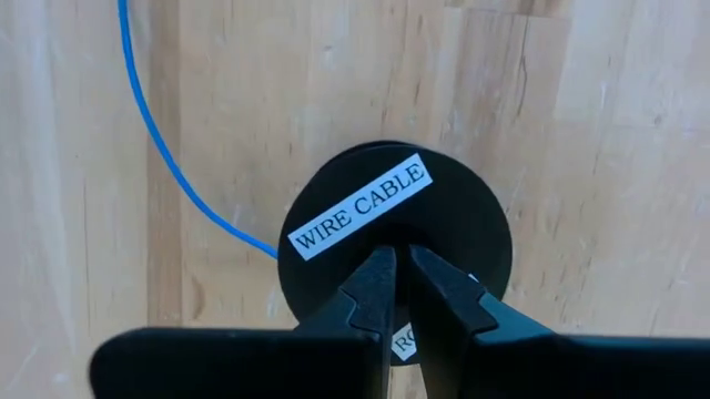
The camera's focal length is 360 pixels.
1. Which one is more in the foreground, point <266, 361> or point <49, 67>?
point <266, 361>
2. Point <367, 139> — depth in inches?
5.1 inches
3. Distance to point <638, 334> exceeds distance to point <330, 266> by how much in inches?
1.4 inches
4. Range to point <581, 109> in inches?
5.1 inches
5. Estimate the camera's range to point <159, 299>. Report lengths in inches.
5.4 inches
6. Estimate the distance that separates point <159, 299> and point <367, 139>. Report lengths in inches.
4.0 inches
